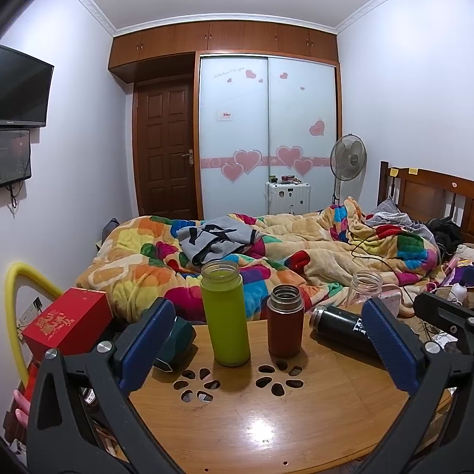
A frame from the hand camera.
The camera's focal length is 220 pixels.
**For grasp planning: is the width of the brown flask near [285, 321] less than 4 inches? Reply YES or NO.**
YES

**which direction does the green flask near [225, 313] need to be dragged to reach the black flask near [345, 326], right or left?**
right

